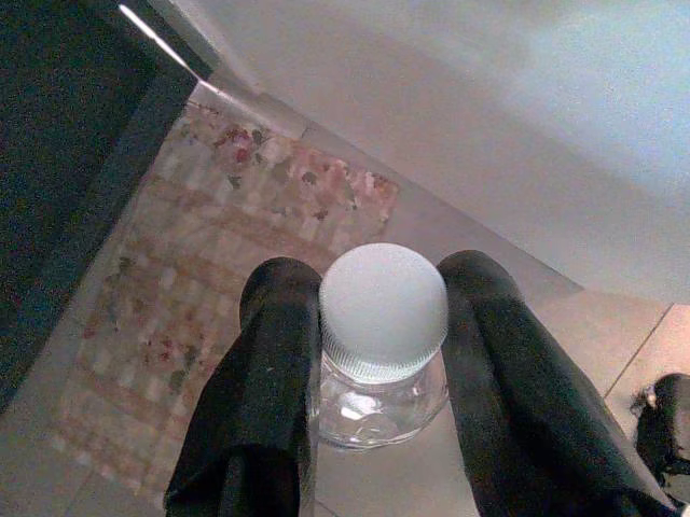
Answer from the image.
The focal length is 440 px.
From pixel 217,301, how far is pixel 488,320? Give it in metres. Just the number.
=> 0.694
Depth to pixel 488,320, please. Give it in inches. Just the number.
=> 2.8
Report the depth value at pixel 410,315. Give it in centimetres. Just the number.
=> 9.0
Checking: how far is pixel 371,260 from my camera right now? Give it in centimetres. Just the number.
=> 9.6
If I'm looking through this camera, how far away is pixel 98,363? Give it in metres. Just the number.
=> 0.747
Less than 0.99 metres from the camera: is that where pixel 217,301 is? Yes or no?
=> Yes.
